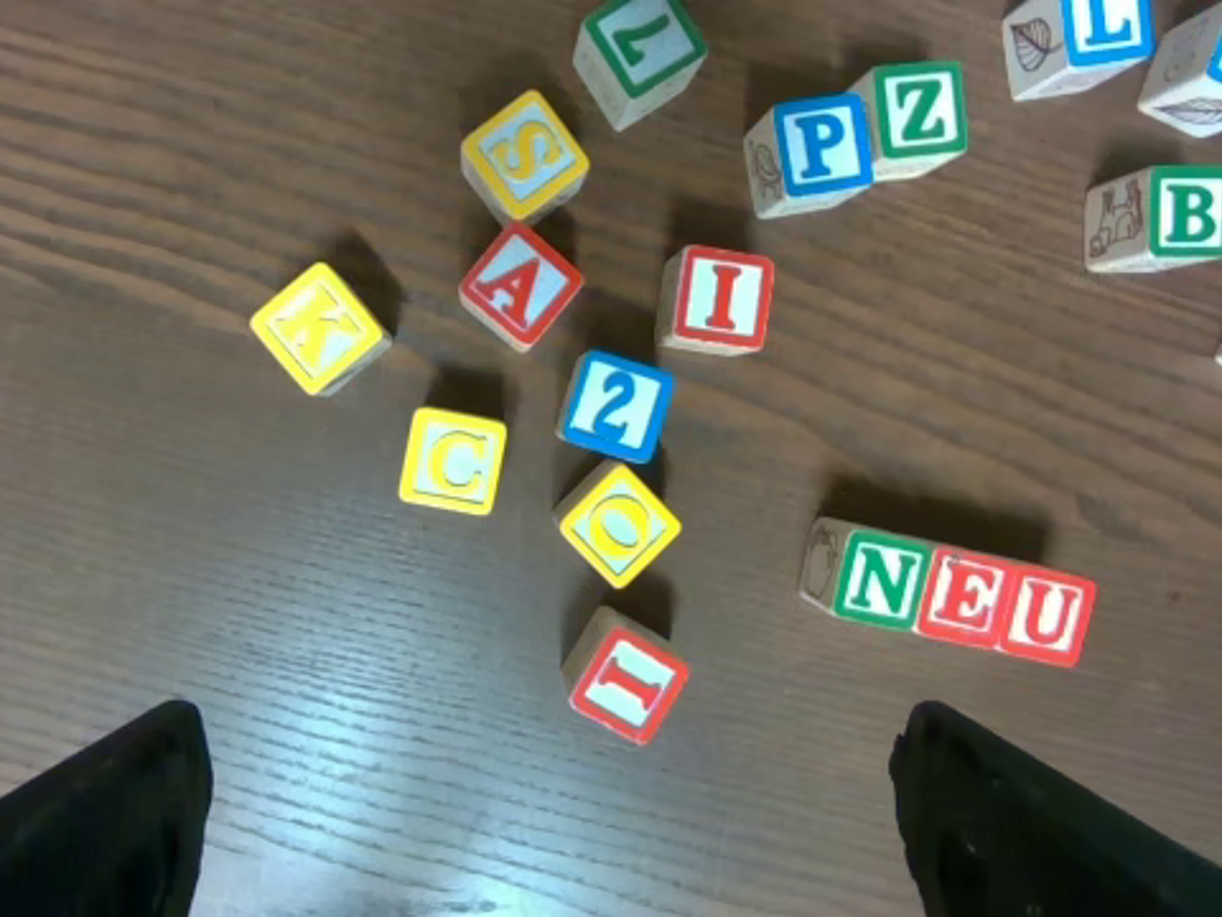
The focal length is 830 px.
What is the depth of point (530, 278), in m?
0.257
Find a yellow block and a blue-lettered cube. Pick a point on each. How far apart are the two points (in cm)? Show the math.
Yellow block: at (456, 441), depth ≈ 25.7 cm
Blue-lettered cube: at (808, 151), depth ≈ 26.1 cm
Offset in the image plane ≈ 14.4 cm
Depth offset = 26.1 - 25.7 = 0.4 cm
Distance = sqrt(offset in the image plane^2 + depth offset^2) = sqrt(14.4^2 + 0.4^2) = 14.4 cm
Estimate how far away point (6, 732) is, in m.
0.282
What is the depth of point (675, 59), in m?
0.256
